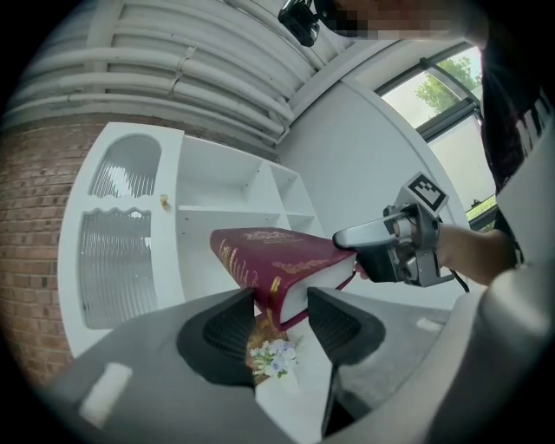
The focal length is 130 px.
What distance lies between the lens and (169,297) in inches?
7.60

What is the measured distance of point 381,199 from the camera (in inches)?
28.81

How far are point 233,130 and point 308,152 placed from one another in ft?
2.398

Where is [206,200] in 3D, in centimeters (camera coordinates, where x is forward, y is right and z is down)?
(59.1, -34.5, -10.5)

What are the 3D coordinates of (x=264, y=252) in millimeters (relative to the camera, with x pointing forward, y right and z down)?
(128, -13, 31)

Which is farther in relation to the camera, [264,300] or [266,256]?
[266,256]

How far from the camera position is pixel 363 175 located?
809 millimetres

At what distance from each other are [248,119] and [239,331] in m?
1.278

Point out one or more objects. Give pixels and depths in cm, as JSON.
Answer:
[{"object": "book", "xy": [277, 261], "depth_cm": 11.6}]

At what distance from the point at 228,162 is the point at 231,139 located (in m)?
0.676

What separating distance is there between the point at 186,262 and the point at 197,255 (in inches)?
1.99

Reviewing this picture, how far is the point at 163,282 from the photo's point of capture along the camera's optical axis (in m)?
0.198

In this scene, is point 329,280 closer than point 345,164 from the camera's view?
Yes

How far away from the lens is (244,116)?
86.8 centimetres

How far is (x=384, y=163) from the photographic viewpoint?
70.6 centimetres

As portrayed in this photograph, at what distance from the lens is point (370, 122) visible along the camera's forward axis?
2.399 ft

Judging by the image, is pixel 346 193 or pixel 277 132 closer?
pixel 346 193

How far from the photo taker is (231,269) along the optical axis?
0.137 meters
